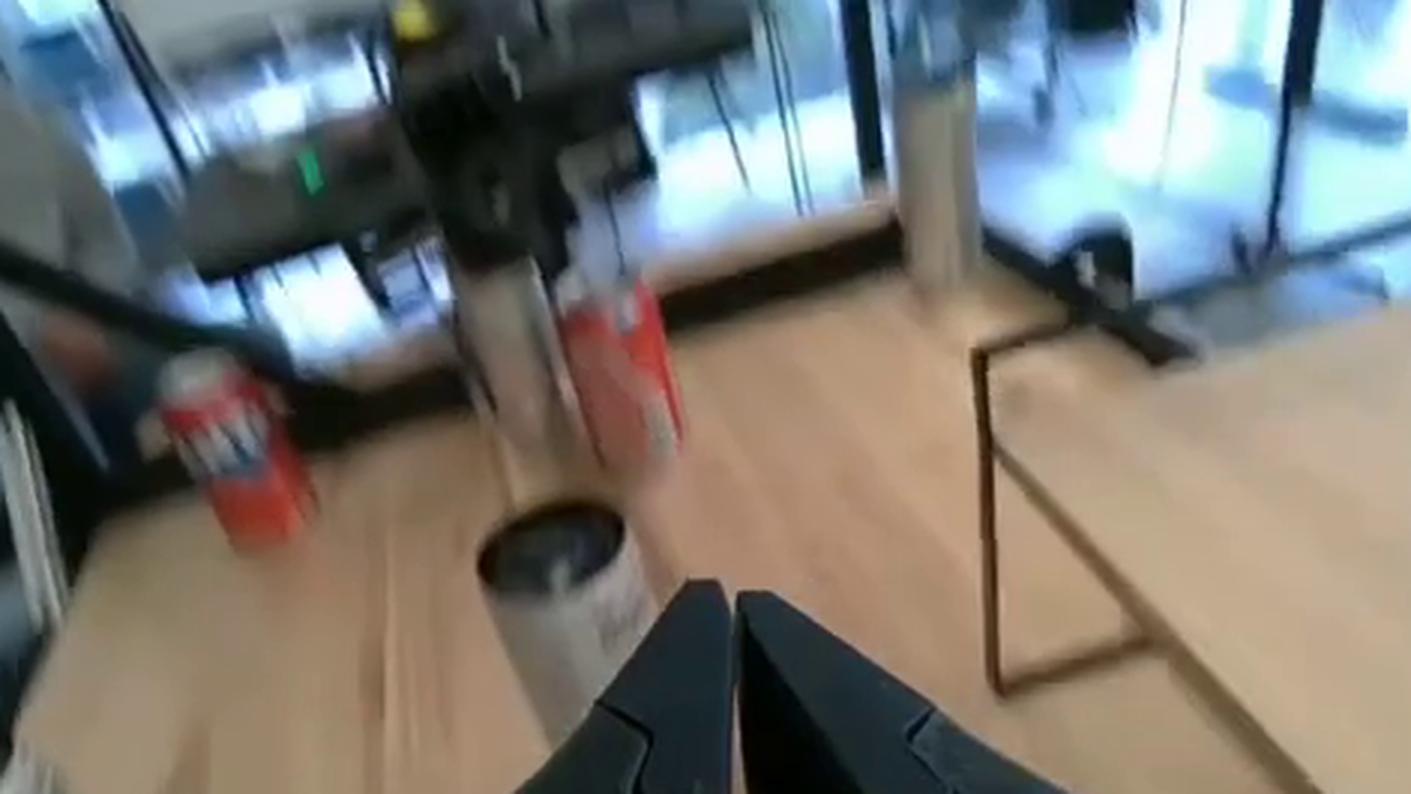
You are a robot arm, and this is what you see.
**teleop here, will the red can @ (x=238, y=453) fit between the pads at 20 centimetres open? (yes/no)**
yes

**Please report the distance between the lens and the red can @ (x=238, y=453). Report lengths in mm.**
623 millimetres

